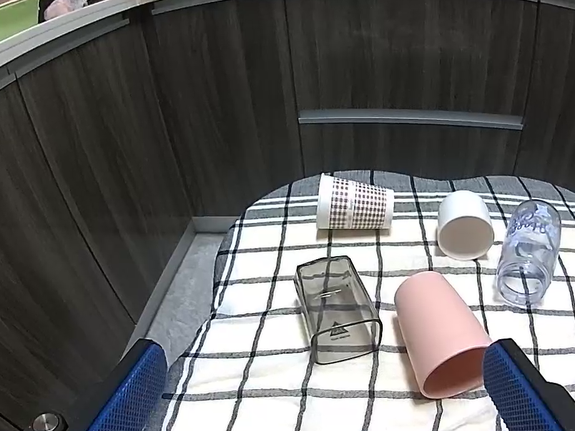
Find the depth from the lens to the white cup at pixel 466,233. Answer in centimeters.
Close to 42.6 cm.
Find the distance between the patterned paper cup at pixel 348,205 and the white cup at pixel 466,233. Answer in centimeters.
approx 14.6 cm
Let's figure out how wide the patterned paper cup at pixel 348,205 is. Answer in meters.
I'd put it at 0.058 m.
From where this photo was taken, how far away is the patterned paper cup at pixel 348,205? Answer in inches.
The depth is 18.4 in.
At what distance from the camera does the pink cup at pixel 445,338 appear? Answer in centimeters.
Around 29.4 cm.
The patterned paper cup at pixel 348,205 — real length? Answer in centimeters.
9.4 cm, roughly.
